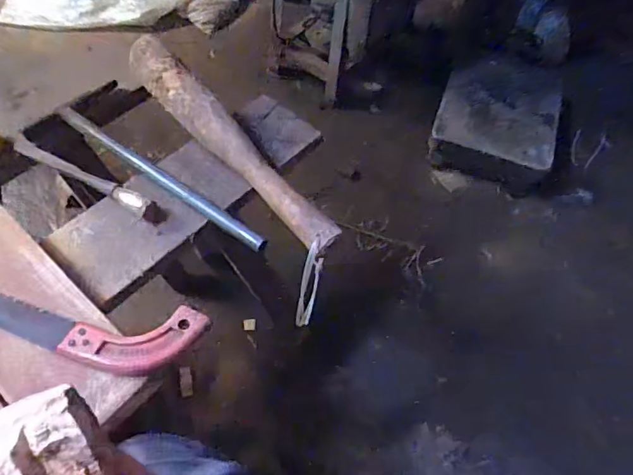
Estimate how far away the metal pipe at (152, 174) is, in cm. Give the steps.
Opposite edges: (59, 108), (264, 247)
True size ~ 34.4 cm
Size in the image = sqrt((264 - 59)**2 + (247 - 108)**2) = 248 px
Focal length ~ 490 px
Distance from the camera = focal length * true size / size in the image = 490 * 34.4 / 248 = 68.0 cm
